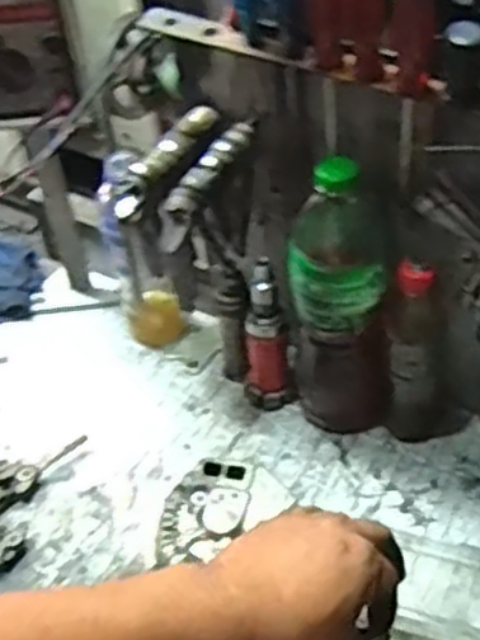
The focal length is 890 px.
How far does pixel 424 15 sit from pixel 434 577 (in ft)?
1.40

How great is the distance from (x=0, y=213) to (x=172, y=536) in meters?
0.57

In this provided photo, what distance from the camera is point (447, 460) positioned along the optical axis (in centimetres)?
77.3

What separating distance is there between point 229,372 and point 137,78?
1.540 feet

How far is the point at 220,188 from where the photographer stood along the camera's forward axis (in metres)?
0.72

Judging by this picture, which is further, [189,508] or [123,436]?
[123,436]

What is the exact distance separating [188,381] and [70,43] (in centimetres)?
32.8

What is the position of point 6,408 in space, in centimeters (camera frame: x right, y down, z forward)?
(-21.5, 8.2, 86.4)

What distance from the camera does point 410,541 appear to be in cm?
72.0

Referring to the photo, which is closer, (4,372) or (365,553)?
(365,553)

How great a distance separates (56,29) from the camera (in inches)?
28.00

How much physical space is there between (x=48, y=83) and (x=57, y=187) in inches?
6.65

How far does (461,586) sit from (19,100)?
53.0 centimetres

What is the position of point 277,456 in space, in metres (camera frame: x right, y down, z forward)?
(0.034, 0.120, 0.791)

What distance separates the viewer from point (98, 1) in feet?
4.55

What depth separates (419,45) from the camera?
52.3 cm

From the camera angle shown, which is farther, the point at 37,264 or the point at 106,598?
the point at 37,264

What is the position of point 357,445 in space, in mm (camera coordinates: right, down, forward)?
(105, 112, 793)

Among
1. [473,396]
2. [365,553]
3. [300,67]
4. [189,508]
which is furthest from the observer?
[473,396]

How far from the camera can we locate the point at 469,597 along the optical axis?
68.3 centimetres

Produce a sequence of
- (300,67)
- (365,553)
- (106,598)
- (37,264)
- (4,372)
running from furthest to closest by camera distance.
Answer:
(37,264) > (4,372) > (300,67) > (365,553) > (106,598)

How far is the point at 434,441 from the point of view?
2.591ft

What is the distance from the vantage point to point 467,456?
775 mm
